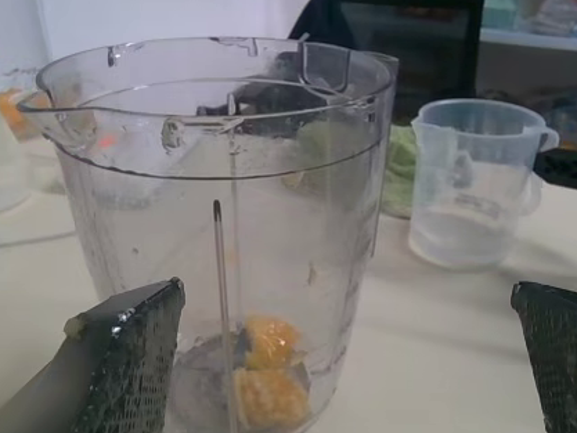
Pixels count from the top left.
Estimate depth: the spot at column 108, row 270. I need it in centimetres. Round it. 19 centimeters
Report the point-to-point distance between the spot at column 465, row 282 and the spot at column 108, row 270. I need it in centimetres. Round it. 29 centimeters
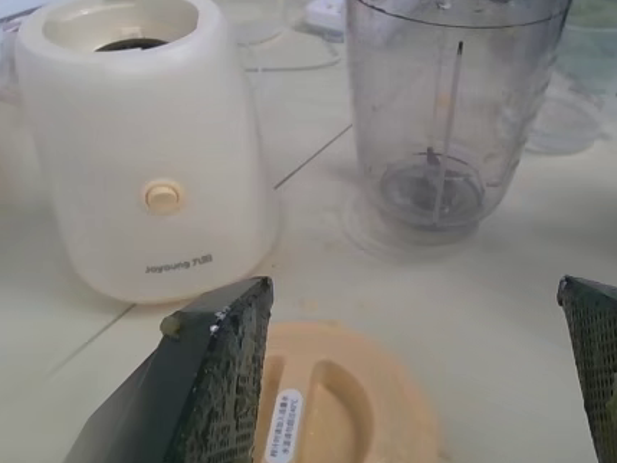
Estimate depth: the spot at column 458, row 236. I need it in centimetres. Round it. 38 centimeters
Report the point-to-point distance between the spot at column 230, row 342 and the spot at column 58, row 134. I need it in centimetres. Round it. 25 centimeters
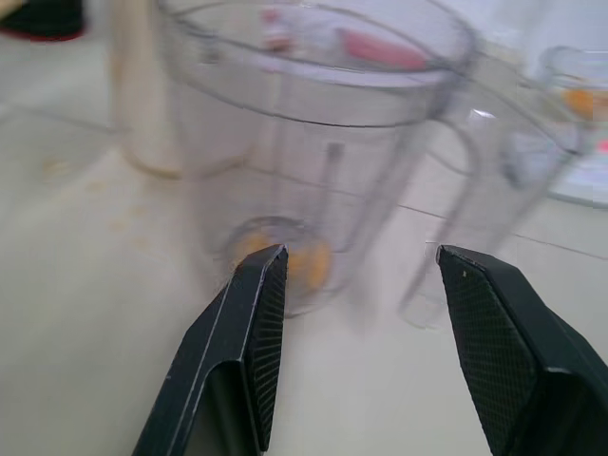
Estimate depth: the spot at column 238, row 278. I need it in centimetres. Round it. 7 centimeters
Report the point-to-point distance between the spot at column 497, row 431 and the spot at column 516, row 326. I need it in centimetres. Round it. 2 centimeters
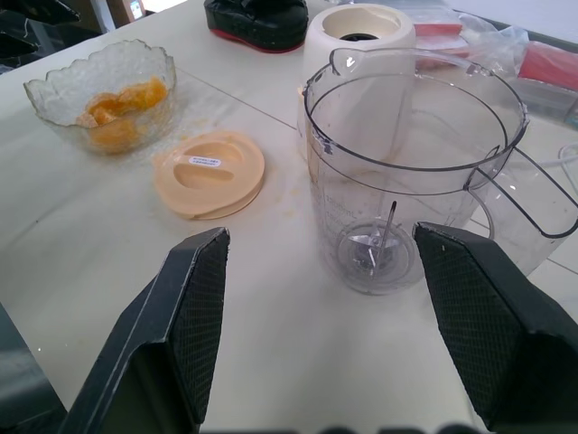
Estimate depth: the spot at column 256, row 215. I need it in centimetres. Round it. 40 centimeters
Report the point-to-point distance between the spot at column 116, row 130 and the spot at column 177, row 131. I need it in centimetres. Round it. 9 centimeters
